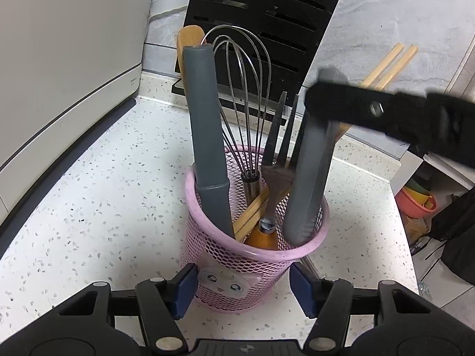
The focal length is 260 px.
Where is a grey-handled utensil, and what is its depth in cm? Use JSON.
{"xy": [201, 92], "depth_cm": 10.2}
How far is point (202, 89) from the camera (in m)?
0.10
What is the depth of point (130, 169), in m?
0.26
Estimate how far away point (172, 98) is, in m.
0.36
